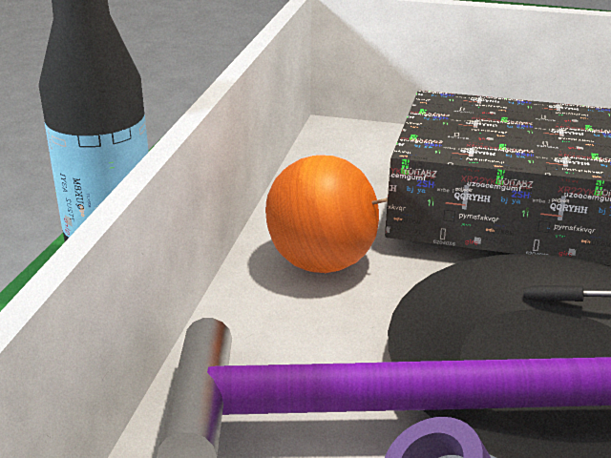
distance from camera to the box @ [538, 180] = 0.545 metres
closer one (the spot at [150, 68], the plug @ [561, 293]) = the plug @ [561, 293]
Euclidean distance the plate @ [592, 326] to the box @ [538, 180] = 0.100 metres
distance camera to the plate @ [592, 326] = 0.517 metres
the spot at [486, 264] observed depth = 0.553 metres
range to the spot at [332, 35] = 0.768 metres
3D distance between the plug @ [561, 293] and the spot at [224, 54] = 2.386 metres
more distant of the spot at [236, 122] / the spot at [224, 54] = the spot at [224, 54]
